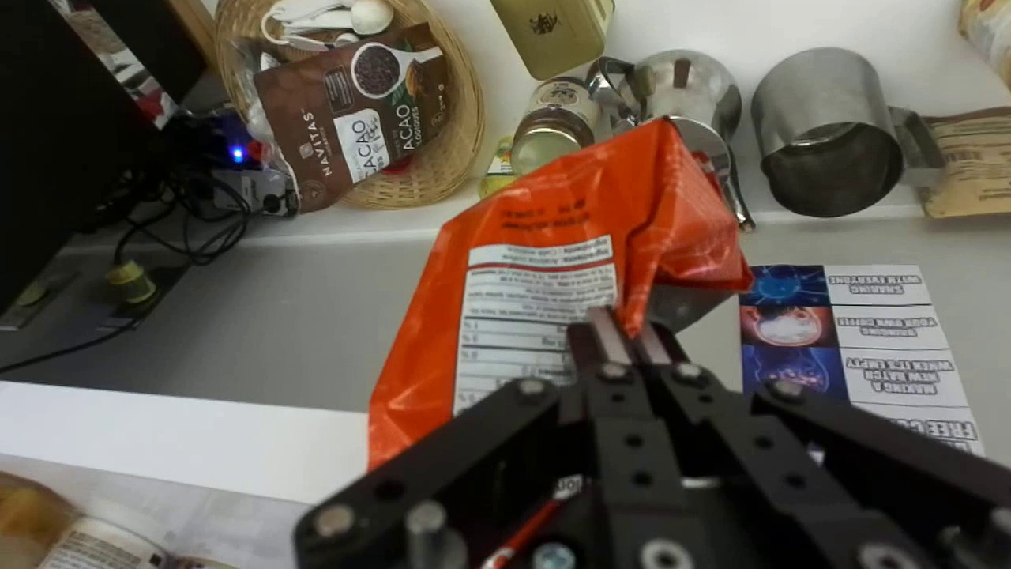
The packet @ (356, 101) lies at roughly 55.0 centimeters from the camera.
The breadth of the packet @ (356, 101) is about 12.3 centimeters.
The true length of the packet @ (356, 101), not its pixel size, is 17.6 centimeters.
